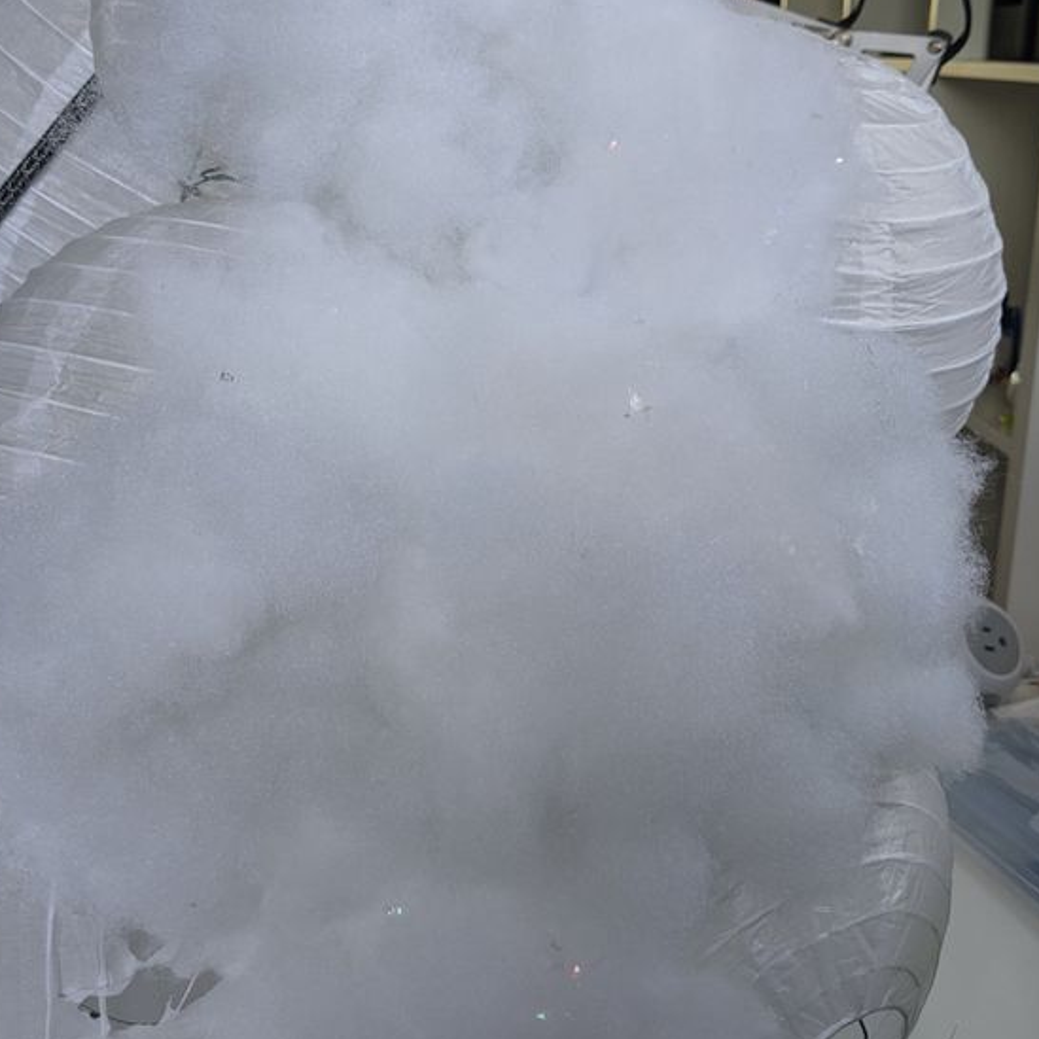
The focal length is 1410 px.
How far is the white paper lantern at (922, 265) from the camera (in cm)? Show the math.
Edges: (851, 56), (957, 429)
Real span ~ 13.9 cm
Span in the image = sqrt((957 - 851)**2 + (429 - 56)**2) = 388 px
Depth = focal length * real span / span in the image = 1410 * 13.9 / 388 = 50.5 cm
